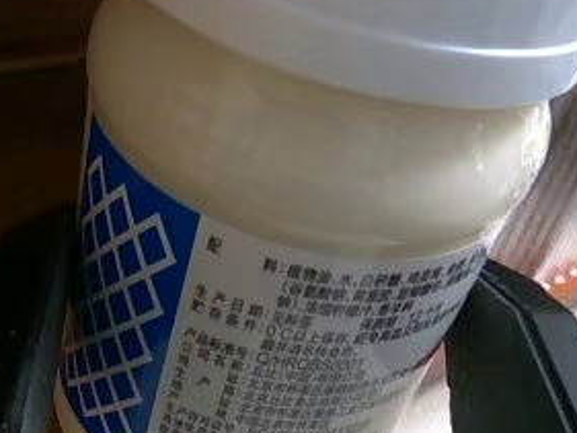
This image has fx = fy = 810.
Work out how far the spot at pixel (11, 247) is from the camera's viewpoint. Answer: About 3.5in
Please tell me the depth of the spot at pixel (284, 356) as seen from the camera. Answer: About 3.4in
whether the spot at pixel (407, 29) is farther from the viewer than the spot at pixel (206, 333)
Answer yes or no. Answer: No
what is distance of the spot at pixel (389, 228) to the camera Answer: About 3.0in
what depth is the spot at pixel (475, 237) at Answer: About 3.3in
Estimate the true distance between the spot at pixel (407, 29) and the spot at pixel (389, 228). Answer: About 0.8in
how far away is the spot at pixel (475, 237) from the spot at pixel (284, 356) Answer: About 0.9in
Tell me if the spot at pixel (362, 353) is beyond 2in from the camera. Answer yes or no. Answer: Yes
